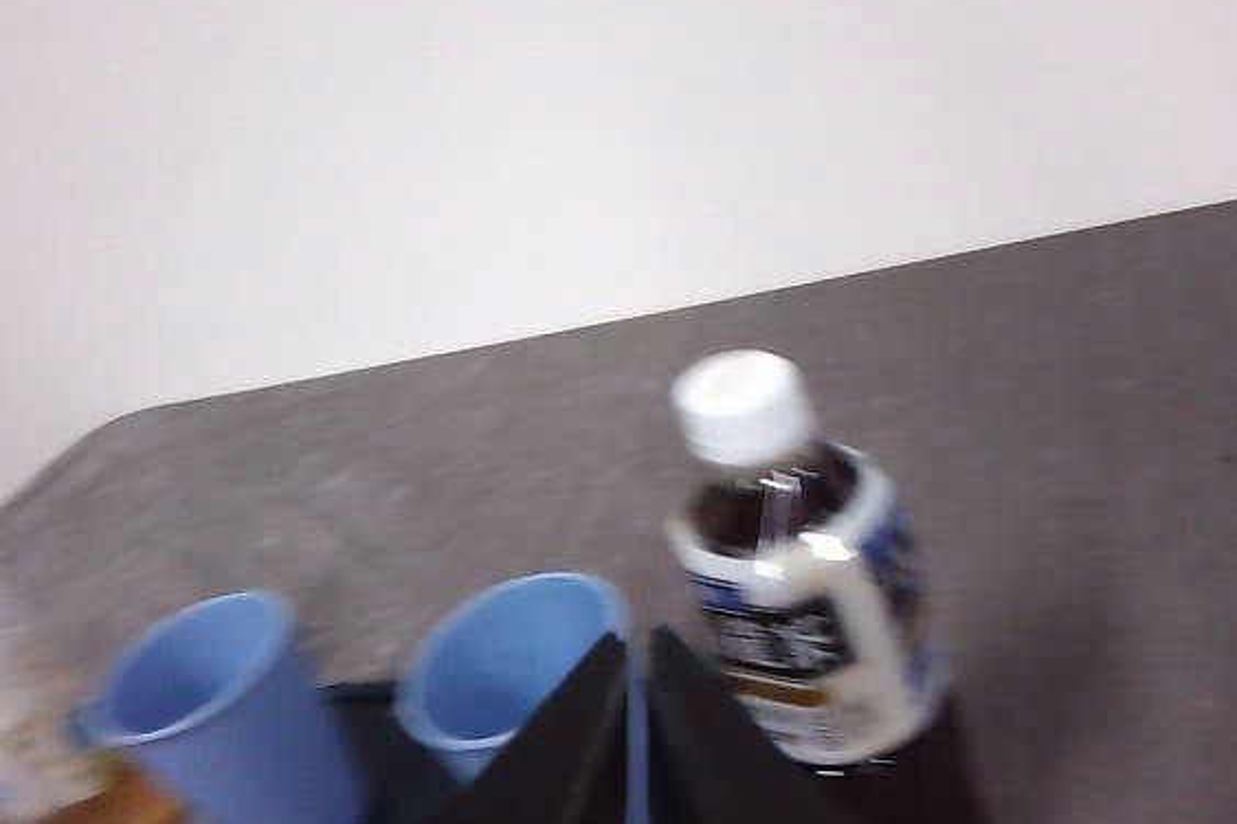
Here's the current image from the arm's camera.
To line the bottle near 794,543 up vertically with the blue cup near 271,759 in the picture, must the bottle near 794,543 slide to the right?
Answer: no
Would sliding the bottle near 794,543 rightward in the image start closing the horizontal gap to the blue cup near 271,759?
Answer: no
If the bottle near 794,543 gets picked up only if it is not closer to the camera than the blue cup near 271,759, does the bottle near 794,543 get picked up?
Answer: no
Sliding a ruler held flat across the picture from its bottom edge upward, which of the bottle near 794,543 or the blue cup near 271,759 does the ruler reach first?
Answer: the blue cup
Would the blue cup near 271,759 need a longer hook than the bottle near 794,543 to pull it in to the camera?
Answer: yes
